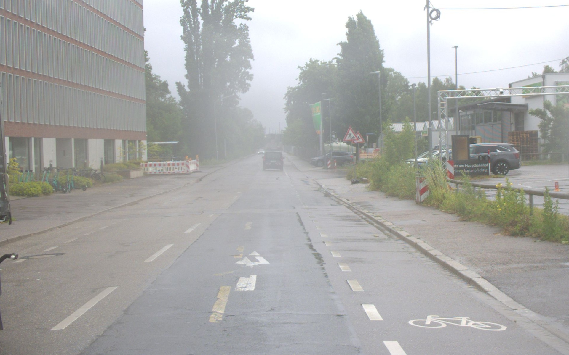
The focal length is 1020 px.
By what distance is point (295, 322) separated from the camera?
8.94 metres

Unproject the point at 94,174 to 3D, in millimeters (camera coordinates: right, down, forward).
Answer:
(-10885, 5, 58778)

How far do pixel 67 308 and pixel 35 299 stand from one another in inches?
44.0

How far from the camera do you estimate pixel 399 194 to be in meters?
36.4

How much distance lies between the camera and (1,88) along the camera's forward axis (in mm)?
8257

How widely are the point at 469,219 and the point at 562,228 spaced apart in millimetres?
5491

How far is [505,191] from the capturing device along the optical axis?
20469 millimetres

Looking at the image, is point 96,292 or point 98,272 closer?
point 96,292

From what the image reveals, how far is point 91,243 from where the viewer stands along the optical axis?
18.0 meters

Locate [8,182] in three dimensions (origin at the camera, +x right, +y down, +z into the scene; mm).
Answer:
(-2291, 74, 8493)

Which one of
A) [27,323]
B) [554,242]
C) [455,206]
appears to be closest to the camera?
[27,323]

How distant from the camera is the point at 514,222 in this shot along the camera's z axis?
61.6ft

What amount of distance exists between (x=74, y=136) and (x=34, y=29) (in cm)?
1376

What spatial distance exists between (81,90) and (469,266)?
67444 mm

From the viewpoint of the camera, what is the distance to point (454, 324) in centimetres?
933

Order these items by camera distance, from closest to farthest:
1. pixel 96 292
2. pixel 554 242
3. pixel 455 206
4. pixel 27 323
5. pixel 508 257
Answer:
pixel 27 323
pixel 96 292
pixel 508 257
pixel 554 242
pixel 455 206

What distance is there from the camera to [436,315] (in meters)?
9.65

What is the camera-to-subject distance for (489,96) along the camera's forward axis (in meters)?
34.9

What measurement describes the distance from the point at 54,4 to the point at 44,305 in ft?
209

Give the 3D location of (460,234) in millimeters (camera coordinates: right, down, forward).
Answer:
(3231, 1093, 18501)

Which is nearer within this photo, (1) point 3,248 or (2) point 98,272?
(1) point 3,248

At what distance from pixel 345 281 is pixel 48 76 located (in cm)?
5996
